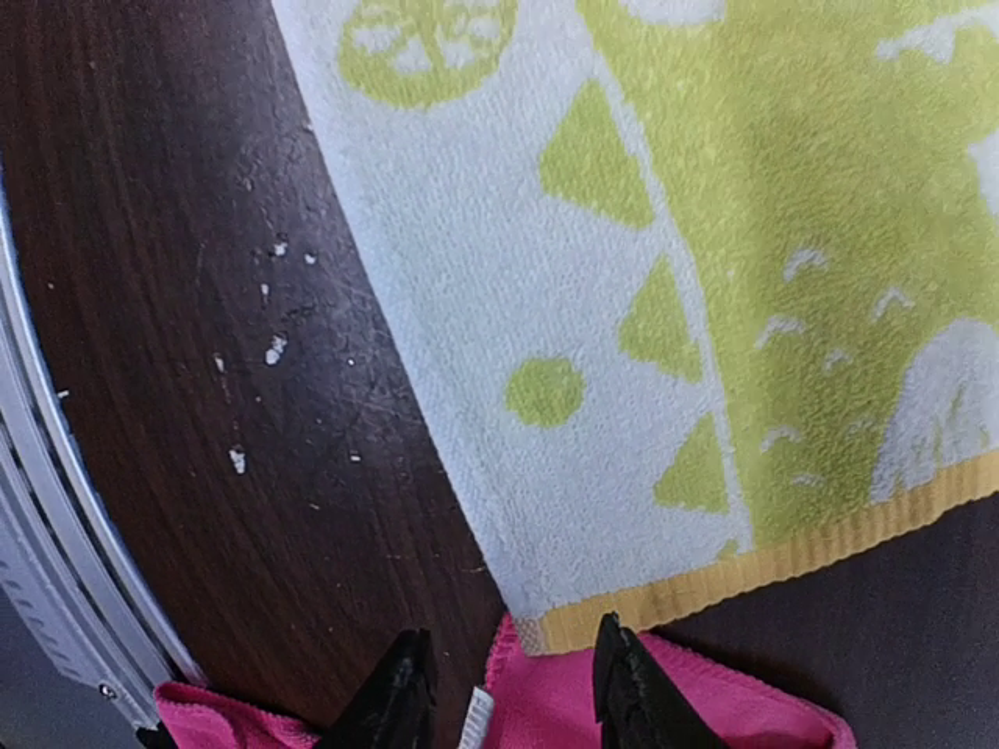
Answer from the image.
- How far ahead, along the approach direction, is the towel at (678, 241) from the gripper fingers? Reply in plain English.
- Estimated 31 millimeters.
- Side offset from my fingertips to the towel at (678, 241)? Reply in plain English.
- Something like 30 millimeters to the right.
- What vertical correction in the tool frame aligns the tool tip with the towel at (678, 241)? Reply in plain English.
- Should be 72 millimeters up.
